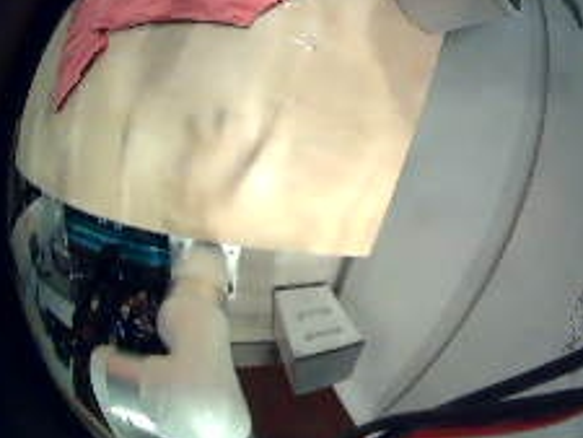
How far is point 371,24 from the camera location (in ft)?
0.754

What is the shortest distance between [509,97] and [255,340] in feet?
7.149

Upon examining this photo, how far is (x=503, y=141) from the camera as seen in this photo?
0.372 m

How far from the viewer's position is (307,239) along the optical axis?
14.96 inches

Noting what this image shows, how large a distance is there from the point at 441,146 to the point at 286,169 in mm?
774

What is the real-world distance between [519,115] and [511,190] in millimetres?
295

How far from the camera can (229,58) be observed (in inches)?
9.31

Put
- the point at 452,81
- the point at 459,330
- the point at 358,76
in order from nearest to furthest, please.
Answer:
1. the point at 358,76
2. the point at 459,330
3. the point at 452,81

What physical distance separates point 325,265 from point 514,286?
3.617 ft

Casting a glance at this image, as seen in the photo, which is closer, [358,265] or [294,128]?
[294,128]

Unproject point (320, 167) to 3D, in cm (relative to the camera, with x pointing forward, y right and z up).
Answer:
(32.9, 4.6, 8.9)

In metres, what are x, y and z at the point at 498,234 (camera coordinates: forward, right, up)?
(0.403, 0.671, -0.073)

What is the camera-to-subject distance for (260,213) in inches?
13.45

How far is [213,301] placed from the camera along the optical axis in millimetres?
250

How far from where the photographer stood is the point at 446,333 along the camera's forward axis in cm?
54.8

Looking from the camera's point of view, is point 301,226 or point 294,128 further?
point 301,226

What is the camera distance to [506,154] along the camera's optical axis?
1.206 feet

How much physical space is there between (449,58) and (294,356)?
172.0cm

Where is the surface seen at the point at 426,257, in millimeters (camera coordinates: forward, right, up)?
(697, 565, -185)

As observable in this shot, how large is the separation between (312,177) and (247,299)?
1211 millimetres

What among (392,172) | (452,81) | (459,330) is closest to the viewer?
(392,172)

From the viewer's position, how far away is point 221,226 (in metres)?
0.337

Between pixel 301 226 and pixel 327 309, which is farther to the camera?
pixel 327 309
